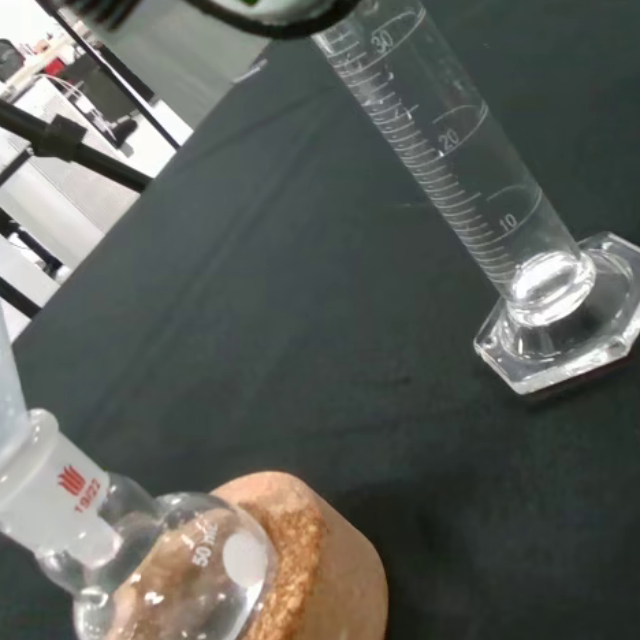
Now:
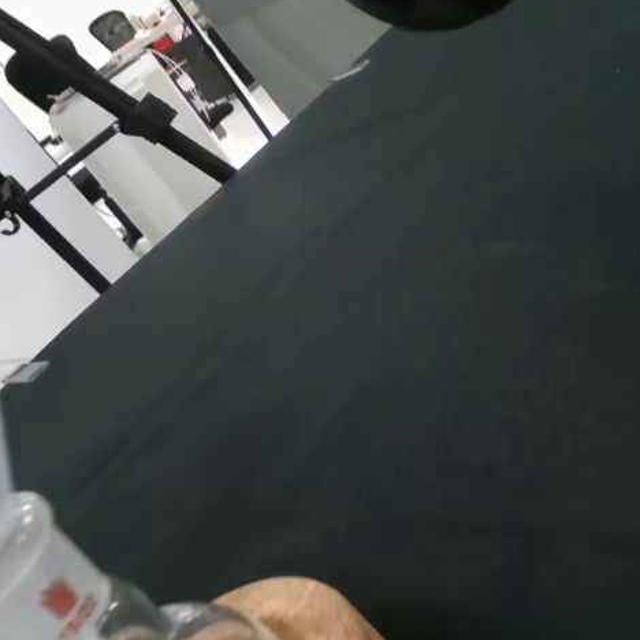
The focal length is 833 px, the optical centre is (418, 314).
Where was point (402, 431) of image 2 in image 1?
[332, 366]
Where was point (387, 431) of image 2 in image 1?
[319, 369]
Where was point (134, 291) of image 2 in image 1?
[70, 302]
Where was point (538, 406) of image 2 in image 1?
[439, 324]
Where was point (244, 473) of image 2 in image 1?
[200, 428]
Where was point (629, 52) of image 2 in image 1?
[494, 24]
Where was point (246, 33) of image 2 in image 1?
[141, 47]
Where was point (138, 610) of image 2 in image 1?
[133, 494]
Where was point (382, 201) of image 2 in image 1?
[293, 184]
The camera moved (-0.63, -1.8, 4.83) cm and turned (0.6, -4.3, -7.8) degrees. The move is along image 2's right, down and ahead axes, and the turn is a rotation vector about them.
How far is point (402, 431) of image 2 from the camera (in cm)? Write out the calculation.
In image 1: (332, 366)
Lens distortion: small
Without the rotation = (332, 366) rotated by (-0.6, 4.3, 7.8) degrees = (388, 367)
Shift in y = 367 - 431 = -64 px
Pixels from centre = 367 - 314 = 53 px
Depth = (focal length * move down - pixels from centre * move ahead) / shift = (833 * (-1.8) - 53 * 4.83) / (-64) = (-1499.4 - 255.99) / (-64) = -1755.39 / (-64) = 27.4 cm
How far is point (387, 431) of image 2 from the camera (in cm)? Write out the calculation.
In image 1: (319, 369)
Lens distortion: small
Without the rotation = (319, 369) rotated by (-0.6, 4.3, 7.8) degrees = (375, 368)
Shift in y = 368 - 431 = -63 px
Pixels from centre = 368 - 314 = 54 px
Depth = (focal length * move down - pixels from centre * move ahead) / shift = (833 * (-1.8) - 54 * 4.83) / (-63) = (-1499.4 - 260.82) / (-63) = -1760.22 / (-63) = 27.9 cm
